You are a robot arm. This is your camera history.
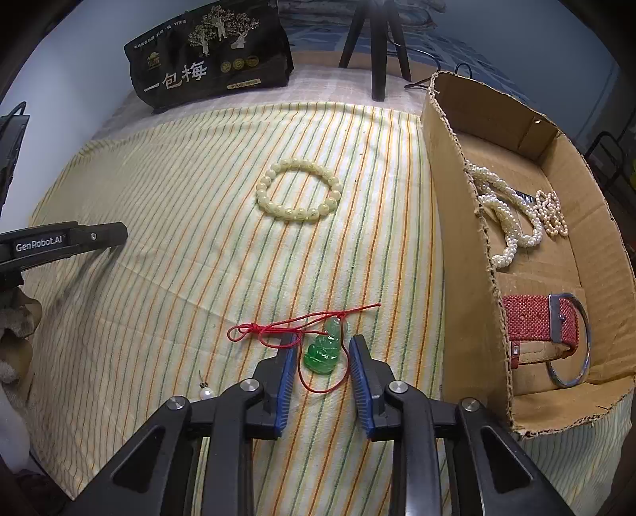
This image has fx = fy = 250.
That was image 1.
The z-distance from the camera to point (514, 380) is 0.101 m.
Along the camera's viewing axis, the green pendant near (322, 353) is 0.119 m out.
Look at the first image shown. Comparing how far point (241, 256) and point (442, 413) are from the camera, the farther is point (241, 256).
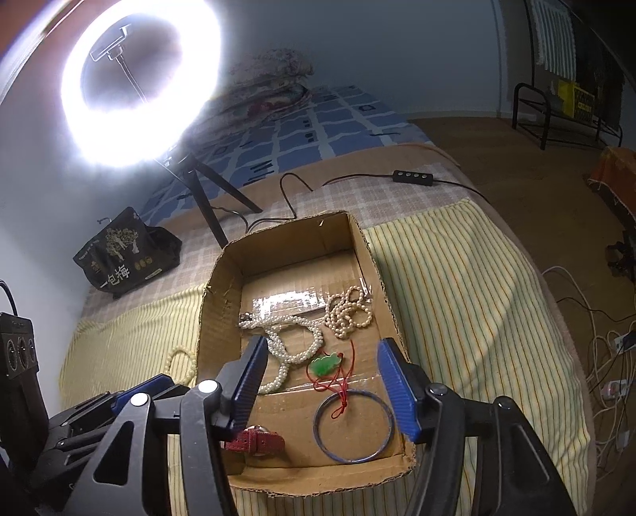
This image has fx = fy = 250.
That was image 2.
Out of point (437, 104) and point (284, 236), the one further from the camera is point (437, 104).
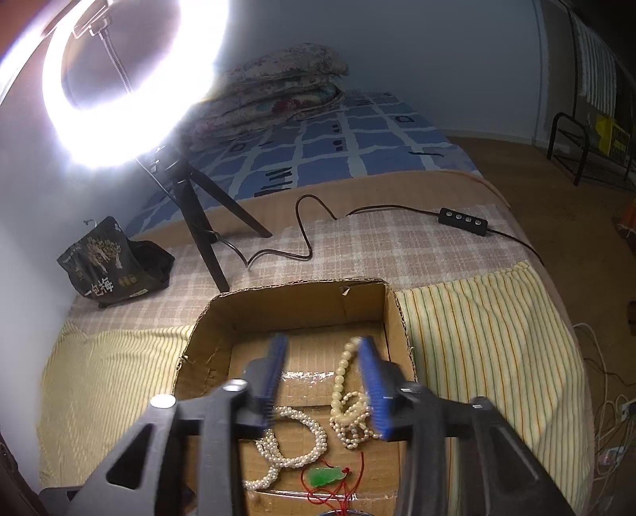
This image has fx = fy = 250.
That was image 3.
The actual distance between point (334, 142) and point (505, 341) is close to 0.613 m.
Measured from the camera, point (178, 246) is 0.405 m away.
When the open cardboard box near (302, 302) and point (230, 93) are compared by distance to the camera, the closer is the open cardboard box near (302, 302).
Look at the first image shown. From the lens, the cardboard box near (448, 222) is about 0.122 m away.
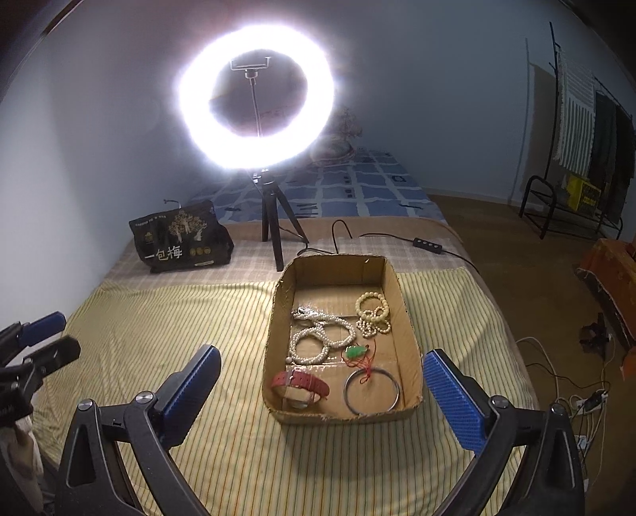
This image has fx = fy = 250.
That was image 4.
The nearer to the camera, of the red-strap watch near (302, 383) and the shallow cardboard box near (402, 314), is the red-strap watch.
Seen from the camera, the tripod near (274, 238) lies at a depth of 0.489 m.
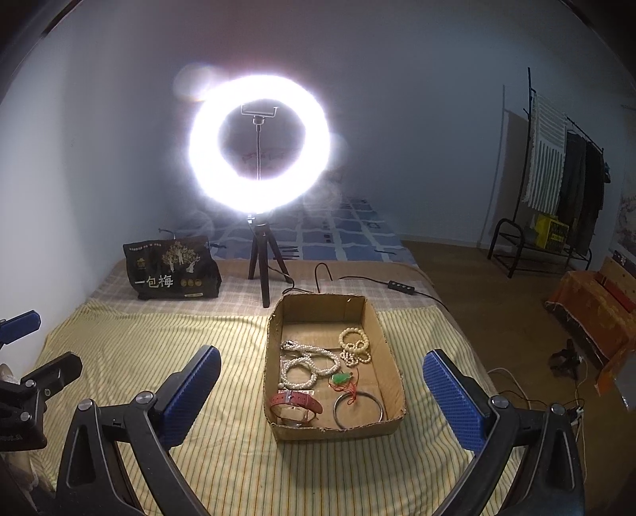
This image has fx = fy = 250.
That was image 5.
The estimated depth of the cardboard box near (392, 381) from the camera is 0.314 m.
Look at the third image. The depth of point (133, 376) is 0.242 m.
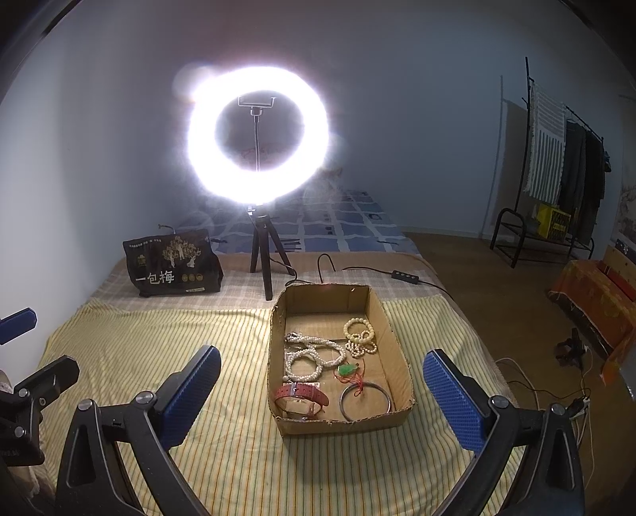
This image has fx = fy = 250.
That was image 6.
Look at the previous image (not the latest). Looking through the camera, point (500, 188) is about 1.636 m away.
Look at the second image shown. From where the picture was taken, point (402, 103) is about 1.260 m away.
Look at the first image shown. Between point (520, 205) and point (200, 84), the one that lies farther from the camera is point (200, 84).
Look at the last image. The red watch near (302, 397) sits 0.254 m from the camera.
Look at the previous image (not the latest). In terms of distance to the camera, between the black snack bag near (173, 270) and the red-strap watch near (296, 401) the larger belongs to the black snack bag.
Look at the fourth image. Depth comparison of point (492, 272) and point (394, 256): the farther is point (492, 272).
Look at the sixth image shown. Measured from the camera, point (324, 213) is 1.128 m away.
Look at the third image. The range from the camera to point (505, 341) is 0.175 m.
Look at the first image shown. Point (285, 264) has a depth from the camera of 0.141 m.
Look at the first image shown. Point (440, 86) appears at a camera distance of 0.153 m.
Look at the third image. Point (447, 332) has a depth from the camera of 0.201 m.
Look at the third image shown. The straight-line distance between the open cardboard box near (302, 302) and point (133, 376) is 0.270 m.
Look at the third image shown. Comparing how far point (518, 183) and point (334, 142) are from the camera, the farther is point (518, 183).
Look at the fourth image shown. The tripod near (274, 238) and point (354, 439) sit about 0.390 m from each other.
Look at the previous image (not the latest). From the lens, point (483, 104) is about 1.277 m away.
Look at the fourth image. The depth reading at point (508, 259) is 1.035 m.
